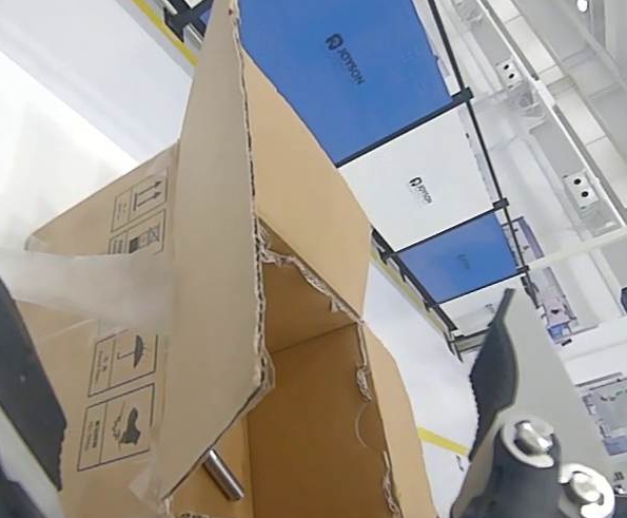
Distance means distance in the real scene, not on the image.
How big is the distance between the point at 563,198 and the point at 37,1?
704.8cm

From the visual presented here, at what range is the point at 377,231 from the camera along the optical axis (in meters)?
4.126

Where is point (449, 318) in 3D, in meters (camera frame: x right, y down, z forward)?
(1.471, 0.648, 5.679)

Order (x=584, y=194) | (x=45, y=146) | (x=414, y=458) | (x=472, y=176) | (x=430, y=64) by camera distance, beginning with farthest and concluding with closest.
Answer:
(x=584, y=194)
(x=472, y=176)
(x=430, y=64)
(x=414, y=458)
(x=45, y=146)

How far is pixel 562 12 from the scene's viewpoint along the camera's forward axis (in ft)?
26.380

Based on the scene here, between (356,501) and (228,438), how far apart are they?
14.3 centimetres

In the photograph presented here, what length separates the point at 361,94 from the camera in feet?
9.767

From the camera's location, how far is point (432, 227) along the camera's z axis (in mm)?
4205

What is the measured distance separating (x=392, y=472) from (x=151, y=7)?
238.5cm

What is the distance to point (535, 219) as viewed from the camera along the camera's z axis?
23.548 feet

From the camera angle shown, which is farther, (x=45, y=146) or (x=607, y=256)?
(x=607, y=256)

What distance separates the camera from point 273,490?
507mm

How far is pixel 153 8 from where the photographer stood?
226.3 cm

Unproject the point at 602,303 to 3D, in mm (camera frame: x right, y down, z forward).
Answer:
(3776, 591, 6981)

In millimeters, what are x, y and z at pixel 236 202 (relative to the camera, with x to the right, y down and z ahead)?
(-26, -20, 173)

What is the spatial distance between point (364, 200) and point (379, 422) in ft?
10.996

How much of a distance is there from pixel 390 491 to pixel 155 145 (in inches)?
64.97

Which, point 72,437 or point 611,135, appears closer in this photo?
point 72,437

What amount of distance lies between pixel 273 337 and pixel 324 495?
0.171 meters

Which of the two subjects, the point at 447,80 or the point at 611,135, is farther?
the point at 611,135

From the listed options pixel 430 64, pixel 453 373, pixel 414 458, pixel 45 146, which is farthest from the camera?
pixel 453 373

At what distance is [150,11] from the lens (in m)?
2.234

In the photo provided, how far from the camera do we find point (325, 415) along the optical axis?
1.722 feet
